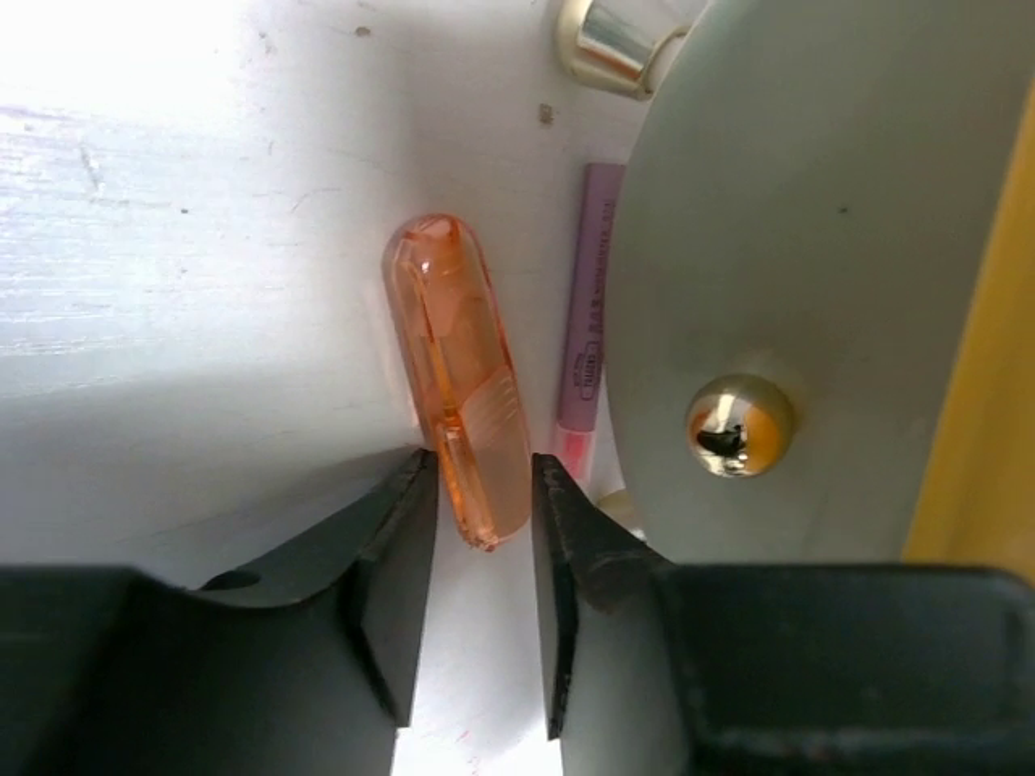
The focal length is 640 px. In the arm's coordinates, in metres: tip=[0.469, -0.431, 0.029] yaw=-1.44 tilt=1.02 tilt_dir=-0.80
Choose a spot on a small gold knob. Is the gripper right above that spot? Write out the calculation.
Small gold knob: pixel (741, 416)
Spot straight below the gripper: (476, 463)
Offset right in the picture ~ 0.026 m
Offset up in the picture ~ 0.017 m
Picture right, in the arm's axes = (cos(yaw), sin(yaw)) = (cos(-1.44), sin(-1.44)) = (0.130, -0.991)
Picture up, in the arm's axes = (-sin(yaw), cos(yaw)) = (0.991, 0.130)
Move = offset right * picture right + offset up * picture up = 0.026 * (0.130, -0.991) + 0.017 * (0.991, 0.130) = (0.020, -0.024) m
New position = tip + move = (0.469, -0.431) + (0.020, -0.024) = (0.489, -0.455) m
Distance to move = sqrt(0.020**2 + (-0.024)**2) = 0.031 m
Lined up (within 0.02 m)? 0.031 >= 0.02, so no
